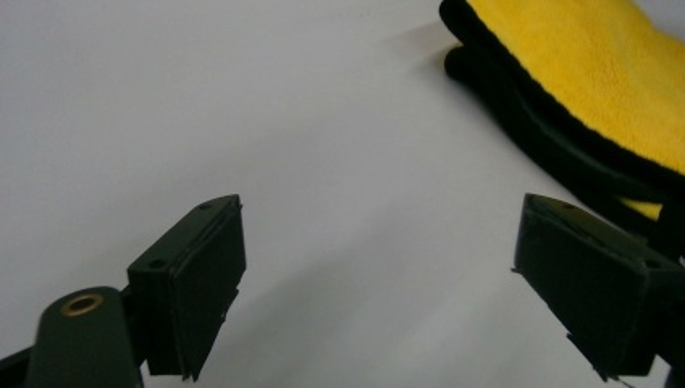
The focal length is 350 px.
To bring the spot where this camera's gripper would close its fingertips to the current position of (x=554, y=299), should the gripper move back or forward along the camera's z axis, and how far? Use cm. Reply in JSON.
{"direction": "back", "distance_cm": 3.1}

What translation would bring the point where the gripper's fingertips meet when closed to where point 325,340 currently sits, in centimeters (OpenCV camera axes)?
(-1.6, 4.6, 1.2)

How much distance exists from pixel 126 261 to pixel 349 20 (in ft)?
0.70

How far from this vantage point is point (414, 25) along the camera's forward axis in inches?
10.32

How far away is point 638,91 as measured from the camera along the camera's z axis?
9.49 inches

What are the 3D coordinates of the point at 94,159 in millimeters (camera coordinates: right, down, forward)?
(-111, -15, 157)

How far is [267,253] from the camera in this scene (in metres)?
0.14

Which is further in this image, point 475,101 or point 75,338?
point 475,101

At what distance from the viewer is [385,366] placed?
122 millimetres

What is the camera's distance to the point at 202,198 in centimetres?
15.2

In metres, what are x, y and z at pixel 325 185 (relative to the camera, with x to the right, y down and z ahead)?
(-0.007, -0.004, 0.165)

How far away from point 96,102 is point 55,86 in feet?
0.08

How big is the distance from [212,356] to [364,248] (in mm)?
69

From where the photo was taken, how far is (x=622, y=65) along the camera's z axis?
251mm

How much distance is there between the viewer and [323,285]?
0.14m

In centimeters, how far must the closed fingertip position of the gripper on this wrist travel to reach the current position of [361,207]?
4.8

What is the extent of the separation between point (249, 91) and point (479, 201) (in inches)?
5.36

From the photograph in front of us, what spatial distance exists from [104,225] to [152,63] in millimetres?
107

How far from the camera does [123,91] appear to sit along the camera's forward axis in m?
0.18

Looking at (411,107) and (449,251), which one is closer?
(449,251)

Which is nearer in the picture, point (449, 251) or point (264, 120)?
point (449, 251)

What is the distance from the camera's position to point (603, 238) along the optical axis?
71 millimetres

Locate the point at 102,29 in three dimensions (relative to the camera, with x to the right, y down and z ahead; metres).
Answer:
(-0.145, -0.100, 0.211)

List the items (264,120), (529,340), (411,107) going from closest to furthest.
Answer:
1. (529,340)
2. (264,120)
3. (411,107)

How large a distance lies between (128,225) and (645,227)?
0.803 ft

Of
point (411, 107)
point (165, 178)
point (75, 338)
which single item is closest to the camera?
point (75, 338)

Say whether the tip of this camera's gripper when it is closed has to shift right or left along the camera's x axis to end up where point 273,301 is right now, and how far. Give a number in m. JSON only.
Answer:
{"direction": "left", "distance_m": 0.036}
